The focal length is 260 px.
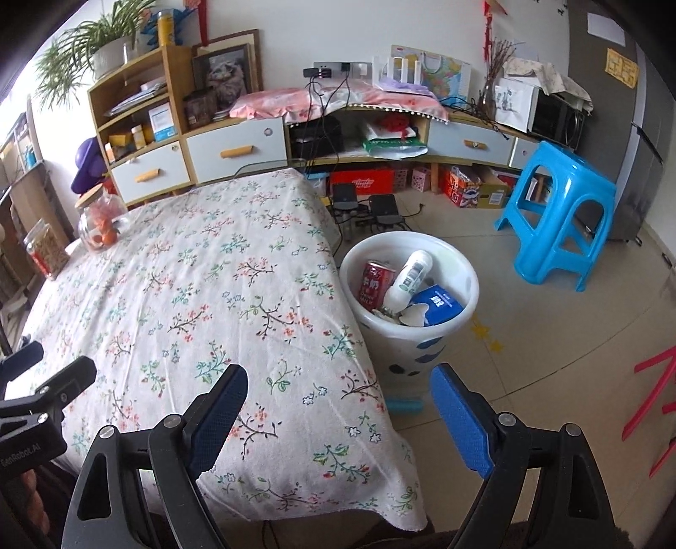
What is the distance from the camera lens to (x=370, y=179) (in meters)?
1.02

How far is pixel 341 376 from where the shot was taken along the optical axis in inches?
8.84

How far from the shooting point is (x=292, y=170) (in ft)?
1.78

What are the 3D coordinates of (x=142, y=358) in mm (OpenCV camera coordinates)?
(-231, 72, 235)

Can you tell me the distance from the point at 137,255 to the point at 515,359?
2.914 feet

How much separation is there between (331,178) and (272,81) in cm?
54.3

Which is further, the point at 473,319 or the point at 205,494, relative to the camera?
the point at 473,319

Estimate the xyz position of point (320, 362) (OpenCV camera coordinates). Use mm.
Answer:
(-18, 60, 235)

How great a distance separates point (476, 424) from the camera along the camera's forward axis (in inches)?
2.64

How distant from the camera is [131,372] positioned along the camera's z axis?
22.1 centimetres

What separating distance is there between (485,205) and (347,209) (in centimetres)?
70.3

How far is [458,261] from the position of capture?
349 mm

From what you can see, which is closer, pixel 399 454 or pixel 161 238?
pixel 399 454

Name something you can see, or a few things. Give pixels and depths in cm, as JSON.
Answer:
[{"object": "red can", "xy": [374, 287], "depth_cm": 36.9}, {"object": "white plastic bin", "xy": [465, 270], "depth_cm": 33.8}]

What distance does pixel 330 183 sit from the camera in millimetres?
1026

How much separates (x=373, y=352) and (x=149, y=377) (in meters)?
0.28

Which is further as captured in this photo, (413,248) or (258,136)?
(258,136)

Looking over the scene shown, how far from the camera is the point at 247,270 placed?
32.5cm
